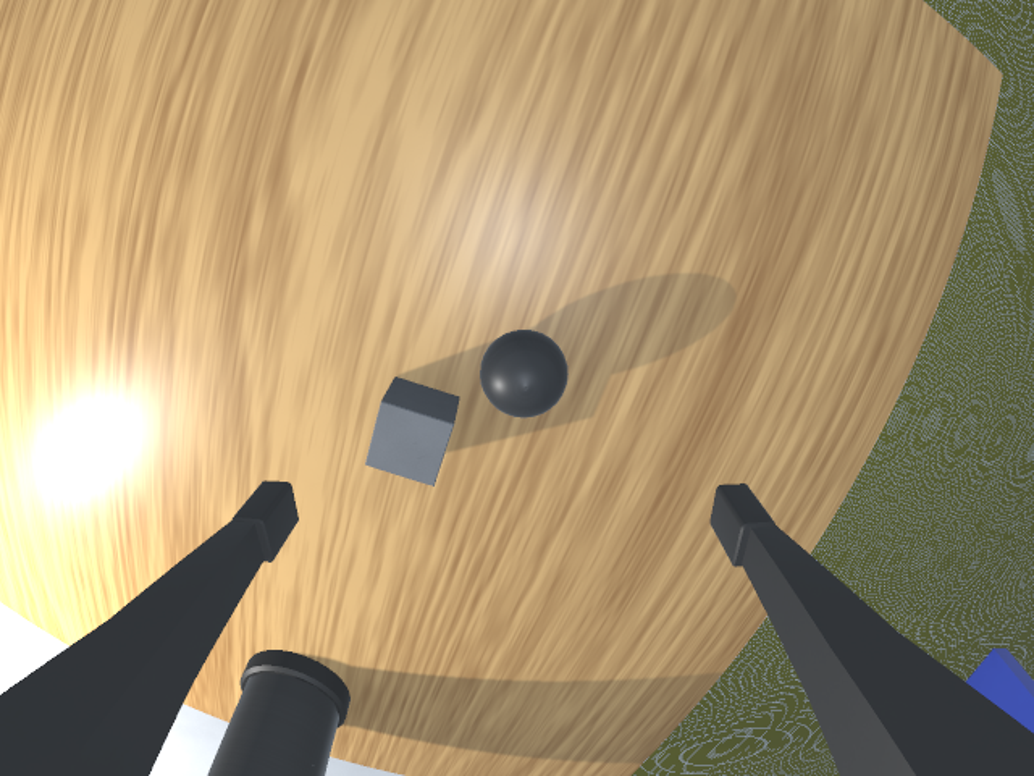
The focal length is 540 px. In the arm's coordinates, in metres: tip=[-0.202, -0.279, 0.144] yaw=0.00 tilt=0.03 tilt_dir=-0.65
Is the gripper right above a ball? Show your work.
Ball: at (524, 374)
Spot straight below the gripper: (502, 364)
Gap right in the picture: about 0.009 m
Gap up in the picture: about -0.003 m
Picture right, in the arm's axes = (cos(yaw), sin(yaw)) = (cos(0.00), sin(0.00)) = (1.000, 0.000)
Picture up, in the arm's axes = (-sin(yaw), cos(yaw)) = (0.000, 1.000)
Move = gap right * picture right + gap up * picture up = 0.009 * (1.000, 0.000) + (-0.003) * (0.000, 1.000) = (0.009, -0.003) m
Target = tip + move = (-0.202, -0.279) + (0.009, -0.003) = (-0.193, -0.282) m
Length of the move = sqrt(0.009^2 + (-0.003)^2) = 0.009 m
Lined up (within 0.02 m)? 0.009 < 0.02, so yes
